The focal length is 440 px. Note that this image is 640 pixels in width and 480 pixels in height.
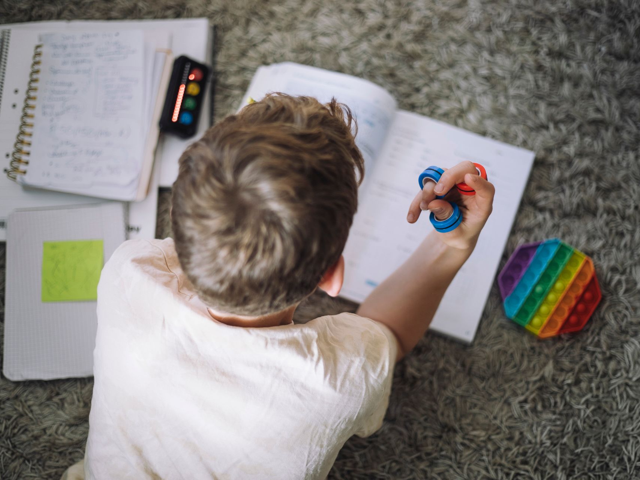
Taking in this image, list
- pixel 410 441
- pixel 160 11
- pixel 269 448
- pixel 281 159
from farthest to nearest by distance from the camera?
pixel 160 11, pixel 410 441, pixel 269 448, pixel 281 159

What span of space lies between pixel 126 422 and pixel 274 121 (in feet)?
1.12

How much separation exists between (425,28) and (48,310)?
0.83 m

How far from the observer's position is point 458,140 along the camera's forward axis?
30.3 inches

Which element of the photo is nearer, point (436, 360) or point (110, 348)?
point (110, 348)

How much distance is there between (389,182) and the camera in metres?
0.76

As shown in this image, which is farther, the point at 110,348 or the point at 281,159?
the point at 110,348

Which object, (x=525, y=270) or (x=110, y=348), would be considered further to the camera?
(x=525, y=270)

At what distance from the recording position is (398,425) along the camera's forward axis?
72cm

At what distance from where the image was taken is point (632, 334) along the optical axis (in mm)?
733

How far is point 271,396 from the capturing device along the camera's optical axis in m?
0.43

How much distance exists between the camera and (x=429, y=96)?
81 centimetres

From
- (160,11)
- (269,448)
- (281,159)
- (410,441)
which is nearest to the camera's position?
(281,159)

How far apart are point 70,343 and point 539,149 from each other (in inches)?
34.3

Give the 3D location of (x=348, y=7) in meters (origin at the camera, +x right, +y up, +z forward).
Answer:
(0.05, 0.45, 0.84)

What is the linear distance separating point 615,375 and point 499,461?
241 mm

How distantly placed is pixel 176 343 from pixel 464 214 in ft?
1.21

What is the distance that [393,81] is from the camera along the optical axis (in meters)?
0.82

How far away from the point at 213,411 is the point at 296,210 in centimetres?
23

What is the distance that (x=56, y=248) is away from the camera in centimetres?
74

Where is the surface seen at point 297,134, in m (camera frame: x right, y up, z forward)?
(-0.02, 0.09, 0.37)

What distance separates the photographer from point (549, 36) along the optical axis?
0.81m

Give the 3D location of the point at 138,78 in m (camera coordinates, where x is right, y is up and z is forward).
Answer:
(-0.32, 0.29, 0.78)
